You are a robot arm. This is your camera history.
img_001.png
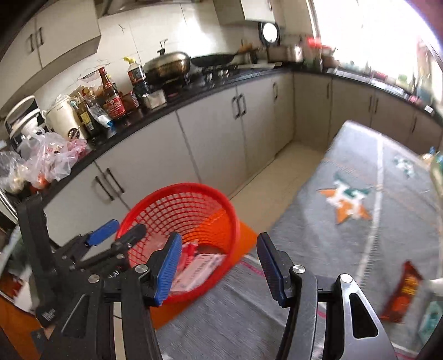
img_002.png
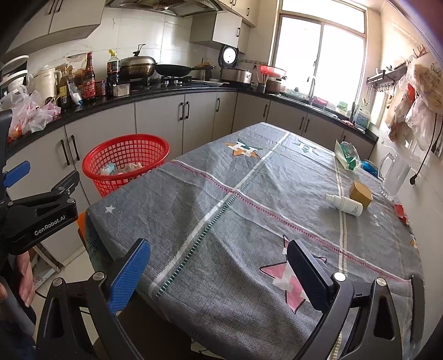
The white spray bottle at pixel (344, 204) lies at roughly 26.7 cm from the camera.
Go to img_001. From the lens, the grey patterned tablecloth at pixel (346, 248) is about 16.1 cm away.
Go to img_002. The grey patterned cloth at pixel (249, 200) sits 26.8 cm from the camera.
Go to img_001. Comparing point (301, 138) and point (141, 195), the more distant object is point (301, 138).
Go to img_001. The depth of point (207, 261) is 29.5 cm.
